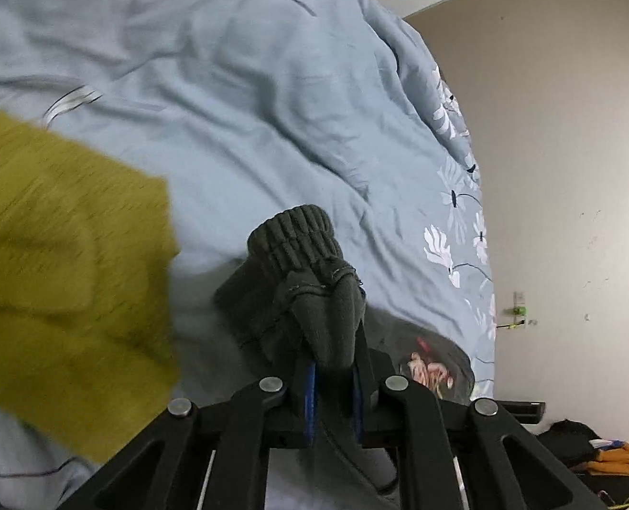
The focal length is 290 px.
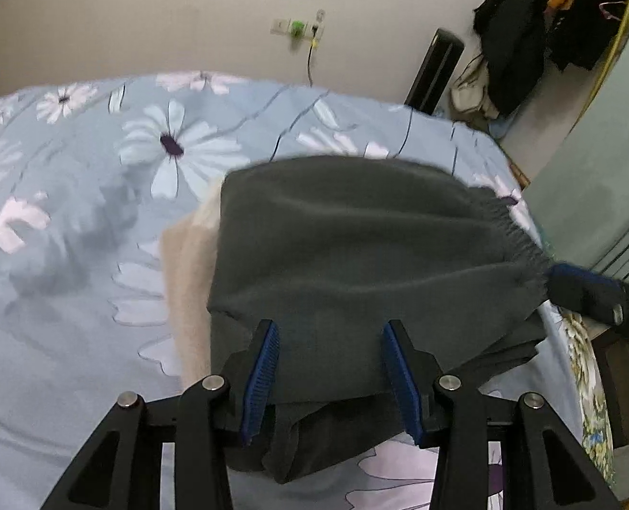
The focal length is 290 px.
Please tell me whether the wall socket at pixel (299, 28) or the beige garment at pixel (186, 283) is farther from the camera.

wall socket

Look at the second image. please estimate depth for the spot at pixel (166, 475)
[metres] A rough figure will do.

0.12

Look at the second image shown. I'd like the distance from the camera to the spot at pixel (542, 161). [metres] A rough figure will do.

1.18

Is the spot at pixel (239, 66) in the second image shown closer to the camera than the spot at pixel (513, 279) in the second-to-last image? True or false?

True

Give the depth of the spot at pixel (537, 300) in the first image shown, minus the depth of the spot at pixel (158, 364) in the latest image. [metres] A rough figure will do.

1.32

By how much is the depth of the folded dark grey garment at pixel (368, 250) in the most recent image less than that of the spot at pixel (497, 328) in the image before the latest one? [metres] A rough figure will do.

1.54

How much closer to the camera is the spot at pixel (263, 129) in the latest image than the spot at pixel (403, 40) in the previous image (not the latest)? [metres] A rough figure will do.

0.10

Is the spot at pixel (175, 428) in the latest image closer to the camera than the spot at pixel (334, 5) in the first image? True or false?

True

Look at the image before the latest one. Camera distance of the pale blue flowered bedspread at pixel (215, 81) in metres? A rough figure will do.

0.24

